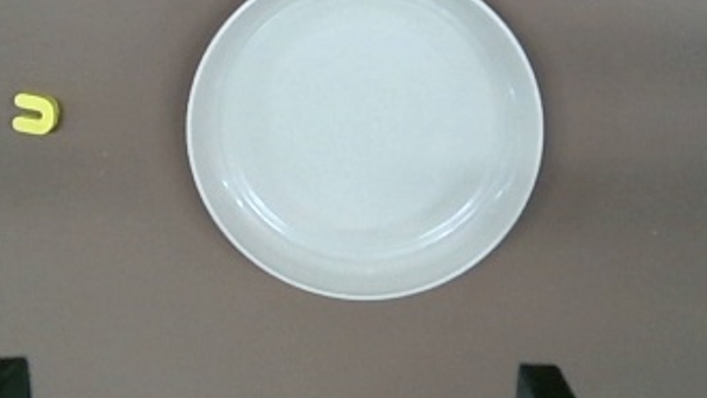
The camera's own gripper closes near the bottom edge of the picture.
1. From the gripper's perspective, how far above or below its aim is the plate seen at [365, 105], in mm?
10 millimetres up
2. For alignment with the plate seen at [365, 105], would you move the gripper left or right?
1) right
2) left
1
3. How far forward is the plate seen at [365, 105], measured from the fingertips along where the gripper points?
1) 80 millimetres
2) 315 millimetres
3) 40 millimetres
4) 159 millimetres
2
